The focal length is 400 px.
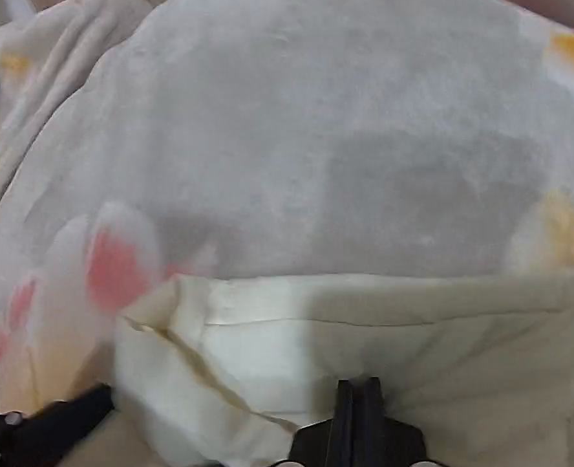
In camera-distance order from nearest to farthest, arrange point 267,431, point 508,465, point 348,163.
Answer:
point 508,465 < point 267,431 < point 348,163

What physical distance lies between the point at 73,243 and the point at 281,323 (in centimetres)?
15.7

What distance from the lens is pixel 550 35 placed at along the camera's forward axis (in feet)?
0.552

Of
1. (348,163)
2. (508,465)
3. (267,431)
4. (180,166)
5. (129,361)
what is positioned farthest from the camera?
(180,166)

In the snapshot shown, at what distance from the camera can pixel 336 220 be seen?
0.502ft

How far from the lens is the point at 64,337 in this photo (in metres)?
0.179

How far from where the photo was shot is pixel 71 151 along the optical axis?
294 millimetres

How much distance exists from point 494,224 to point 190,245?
125mm

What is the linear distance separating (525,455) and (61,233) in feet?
0.884

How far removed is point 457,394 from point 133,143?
22.7cm

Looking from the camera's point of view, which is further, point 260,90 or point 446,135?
point 260,90

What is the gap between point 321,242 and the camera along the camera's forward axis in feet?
0.492

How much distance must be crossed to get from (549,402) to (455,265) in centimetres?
5.4

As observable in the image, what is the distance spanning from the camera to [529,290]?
0.337 feet

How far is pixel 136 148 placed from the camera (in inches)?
9.22

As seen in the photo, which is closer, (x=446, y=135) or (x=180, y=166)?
(x=446, y=135)

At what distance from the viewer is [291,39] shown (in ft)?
0.710

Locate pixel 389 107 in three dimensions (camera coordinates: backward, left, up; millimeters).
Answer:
(-179, -46, 61)

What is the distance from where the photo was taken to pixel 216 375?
0.438 ft

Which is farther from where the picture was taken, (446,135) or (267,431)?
(446,135)

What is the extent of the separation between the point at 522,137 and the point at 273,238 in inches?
4.33

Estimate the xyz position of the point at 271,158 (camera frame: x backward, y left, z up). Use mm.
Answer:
(-184, 8, 35)

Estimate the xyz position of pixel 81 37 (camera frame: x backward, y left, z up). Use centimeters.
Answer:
(-39.4, 25.5, 23.8)
